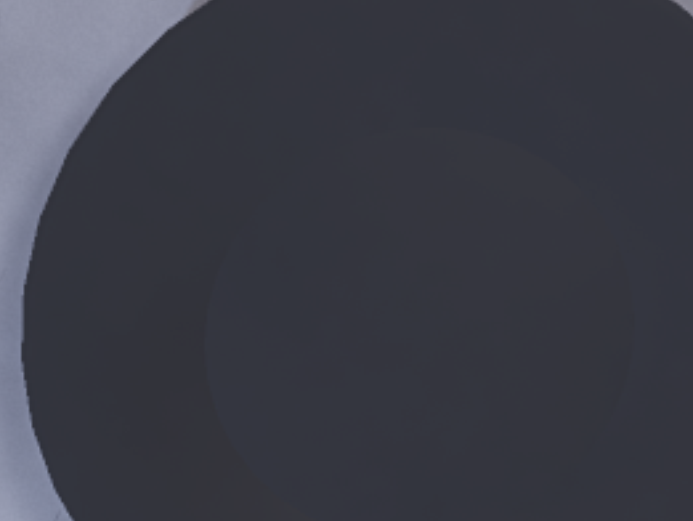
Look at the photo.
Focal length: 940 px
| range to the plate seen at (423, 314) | 0.249 m |
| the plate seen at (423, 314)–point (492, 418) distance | 0.036 m |
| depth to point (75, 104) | 0.235 m |
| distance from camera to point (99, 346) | 0.234 m |
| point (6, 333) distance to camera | 0.245 m |
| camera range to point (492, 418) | 0.257 m |
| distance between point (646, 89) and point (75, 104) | 0.138 m |
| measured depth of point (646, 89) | 0.231 m |
